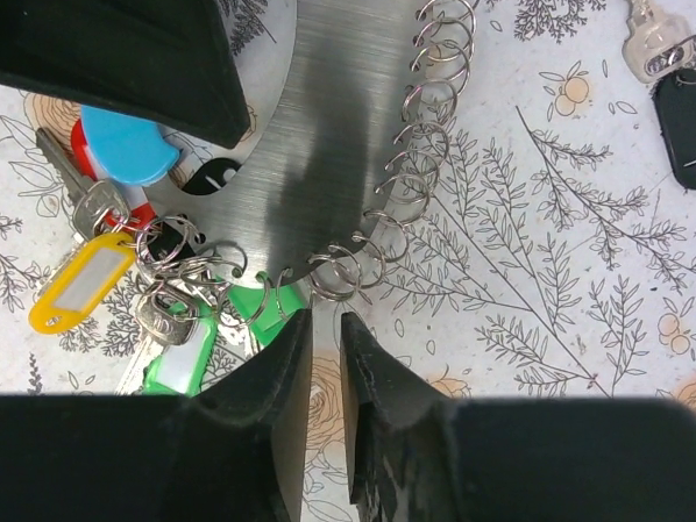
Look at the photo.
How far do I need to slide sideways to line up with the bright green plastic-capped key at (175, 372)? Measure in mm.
60 mm to the left.
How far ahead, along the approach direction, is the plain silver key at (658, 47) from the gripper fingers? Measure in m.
Approx. 0.098 m.
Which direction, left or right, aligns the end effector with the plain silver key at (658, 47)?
Right.
